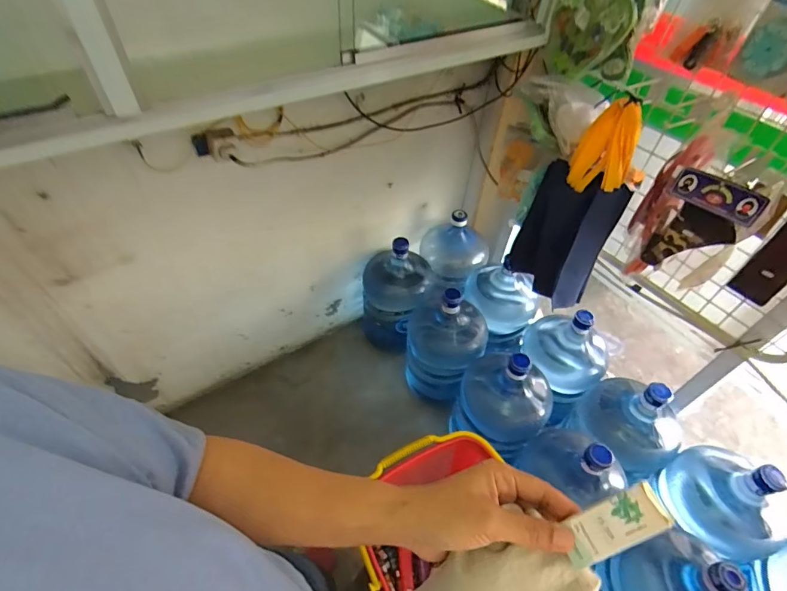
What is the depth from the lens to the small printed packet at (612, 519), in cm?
27.7
